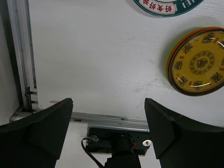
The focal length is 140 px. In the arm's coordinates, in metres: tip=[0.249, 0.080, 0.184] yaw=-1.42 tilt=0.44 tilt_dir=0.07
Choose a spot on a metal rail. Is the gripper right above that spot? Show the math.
Metal rail: at (21, 52)
Where the gripper would land: (107, 59)
Error right in the image: about -0.204 m
Error up in the image: about 0.012 m
Image right, in the arm's axes = (cos(yaw), sin(yaw)) = (cos(-1.42), sin(-1.42)) = (0.150, -0.989)
Image up, in the arm's axes = (-sin(yaw), cos(yaw)) = (0.989, 0.150)
Move = error right * image right + error up * image up = -0.204 * (0.150, -0.989) + 0.012 * (0.989, 0.150) = (-0.019, 0.204) m
Goal = tip + move = (0.249, 0.080) + (-0.019, 0.204) = (0.230, 0.284) m
Length of the move = sqrt((-0.019)^2 + 0.204^2) = 0.205 m
Lined up (within 0.02 m)? 0.205 >= 0.02, so no
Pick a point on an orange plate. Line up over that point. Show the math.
Orange plate: at (171, 52)
Where the gripper would land: (107, 59)
Error right in the image: about 0.144 m
Error up in the image: about 0.014 m
Image right, in the arm's axes = (cos(yaw), sin(yaw)) = (cos(-1.42), sin(-1.42)) = (0.150, -0.989)
Image up, in the arm's axes = (-sin(yaw), cos(yaw)) = (0.989, 0.150)
Move = error right * image right + error up * image up = 0.144 * (0.150, -0.989) + 0.014 * (0.989, 0.150) = (0.035, -0.140) m
Goal = tip + move = (0.249, 0.080) + (0.035, -0.140) = (0.284, -0.060) m
Length of the move = sqrt(0.035^2 + (-0.140)^2) = 0.144 m
Lined up before moving (within 0.02 m)? 0.144 >= 0.02, so no
